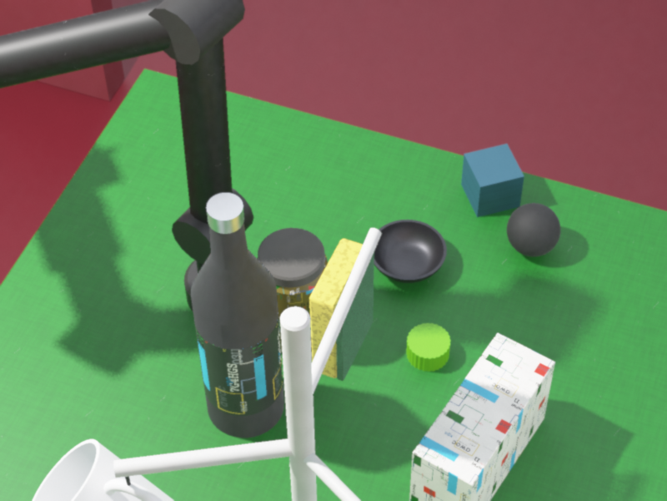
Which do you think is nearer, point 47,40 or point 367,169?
point 47,40

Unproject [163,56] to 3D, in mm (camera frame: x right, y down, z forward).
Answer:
(-341, -389, 2877)

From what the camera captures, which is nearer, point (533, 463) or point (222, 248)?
point (222, 248)

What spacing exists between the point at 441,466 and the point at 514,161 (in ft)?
1.37

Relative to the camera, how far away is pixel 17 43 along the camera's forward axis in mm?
1191

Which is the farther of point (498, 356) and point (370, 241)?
point (498, 356)

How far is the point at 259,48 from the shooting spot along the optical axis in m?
2.89

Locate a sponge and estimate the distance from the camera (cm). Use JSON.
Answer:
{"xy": [328, 304], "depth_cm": 114.9}

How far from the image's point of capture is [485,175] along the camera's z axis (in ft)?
5.02

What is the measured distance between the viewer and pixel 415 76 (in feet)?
9.30

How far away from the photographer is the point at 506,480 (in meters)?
1.36

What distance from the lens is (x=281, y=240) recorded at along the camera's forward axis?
4.529 feet

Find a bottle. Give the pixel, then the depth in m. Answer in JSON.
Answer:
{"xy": [237, 328], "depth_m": 1.247}

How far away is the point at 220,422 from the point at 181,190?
1.041 feet

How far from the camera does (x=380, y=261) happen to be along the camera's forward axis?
151.2cm

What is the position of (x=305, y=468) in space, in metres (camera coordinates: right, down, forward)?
(-0.023, 0.176, 1.157)

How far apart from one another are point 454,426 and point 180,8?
43.9 cm

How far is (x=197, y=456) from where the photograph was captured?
1.14 metres
